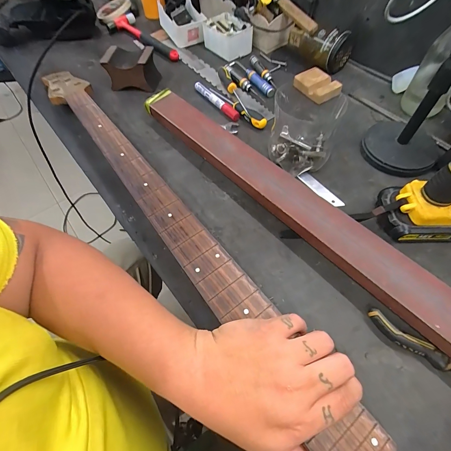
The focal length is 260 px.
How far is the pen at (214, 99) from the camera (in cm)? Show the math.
Edges: (195, 83), (238, 119)
Actual size across the view: about 10.9 cm
Size in pixels = sqrt((238 - 195)^2 + (119 - 83)^2) = 56 px
Depth = focal length * actual size / size in pixels = 260 * 10.9 / 56 = 50.6 cm
